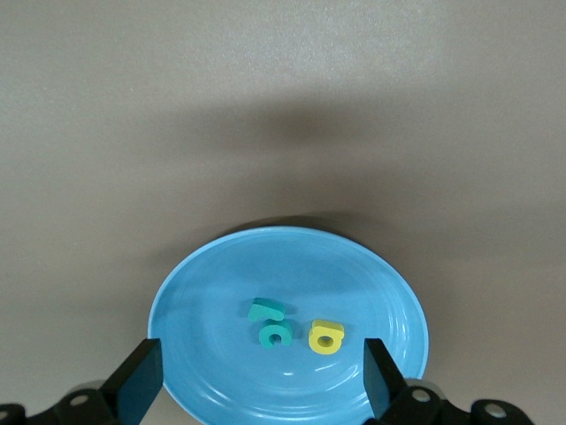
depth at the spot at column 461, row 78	7.7 inches
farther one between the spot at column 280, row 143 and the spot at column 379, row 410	the spot at column 280, row 143
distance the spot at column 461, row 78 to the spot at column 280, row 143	4.4 inches
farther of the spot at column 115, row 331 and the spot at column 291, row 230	the spot at column 115, row 331
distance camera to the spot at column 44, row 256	9.9 inches
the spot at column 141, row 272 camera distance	10.0 inches
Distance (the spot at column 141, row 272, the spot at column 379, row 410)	7.7 inches
